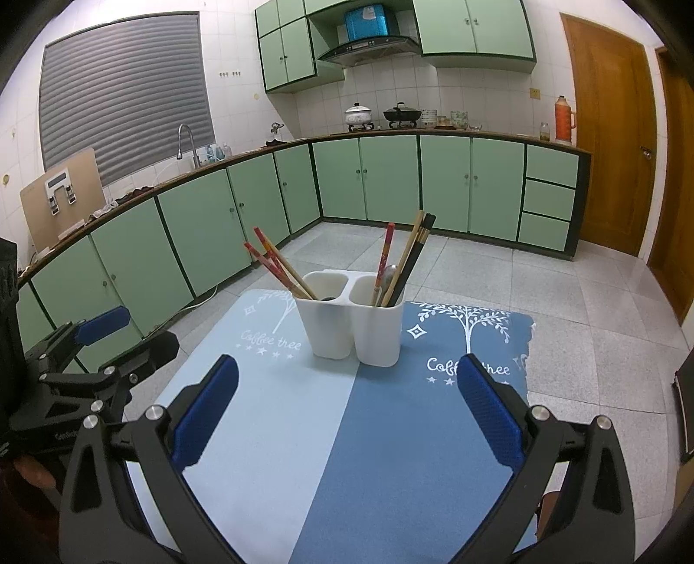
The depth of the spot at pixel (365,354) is 0.4 m.
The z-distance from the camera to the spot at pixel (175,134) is 1.5 m.
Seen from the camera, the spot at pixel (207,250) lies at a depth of 1.5 m.
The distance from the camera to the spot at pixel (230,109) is 1.8 m.
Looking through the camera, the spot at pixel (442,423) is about 0.3 m away.
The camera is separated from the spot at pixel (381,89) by 1.9 m.
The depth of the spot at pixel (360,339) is 0.4 m.
